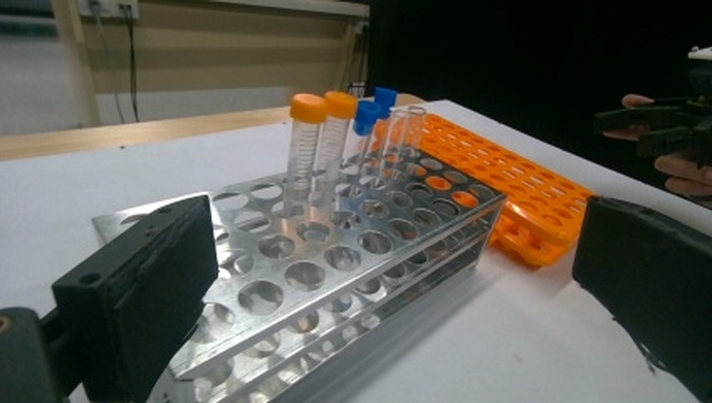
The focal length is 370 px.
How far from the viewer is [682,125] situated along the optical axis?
0.387 meters

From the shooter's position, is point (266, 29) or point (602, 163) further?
point (266, 29)

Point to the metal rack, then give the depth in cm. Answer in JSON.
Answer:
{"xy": [336, 259], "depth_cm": 18.2}

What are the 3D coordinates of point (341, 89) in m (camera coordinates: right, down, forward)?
(-0.076, -0.610, 1.988)

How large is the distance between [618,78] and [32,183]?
1.266 m

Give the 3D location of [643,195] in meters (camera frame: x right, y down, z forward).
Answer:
(0.398, -0.008, 0.499)

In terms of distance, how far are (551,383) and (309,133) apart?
0.216m

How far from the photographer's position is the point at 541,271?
1.072 feet

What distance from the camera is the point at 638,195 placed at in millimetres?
496

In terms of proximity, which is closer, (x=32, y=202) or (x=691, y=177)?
(x=32, y=202)

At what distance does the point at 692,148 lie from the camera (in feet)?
1.137

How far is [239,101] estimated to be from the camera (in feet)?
7.360

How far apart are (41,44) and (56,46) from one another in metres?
0.095

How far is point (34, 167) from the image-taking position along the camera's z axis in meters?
0.322

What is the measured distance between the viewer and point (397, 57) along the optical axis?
1548mm

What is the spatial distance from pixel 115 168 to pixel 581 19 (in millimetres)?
1228

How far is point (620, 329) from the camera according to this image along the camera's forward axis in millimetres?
281

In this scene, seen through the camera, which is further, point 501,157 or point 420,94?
point 420,94
